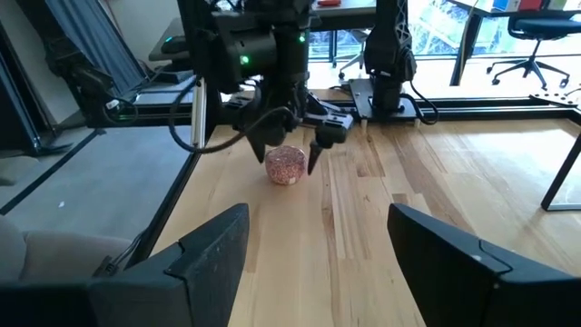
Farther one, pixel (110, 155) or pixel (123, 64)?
pixel (123, 64)

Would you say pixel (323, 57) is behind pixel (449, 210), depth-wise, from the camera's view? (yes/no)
yes

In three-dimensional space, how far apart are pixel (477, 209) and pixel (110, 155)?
2.39 metres

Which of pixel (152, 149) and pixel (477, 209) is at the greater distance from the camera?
pixel (152, 149)

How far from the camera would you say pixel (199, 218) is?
0.41 metres

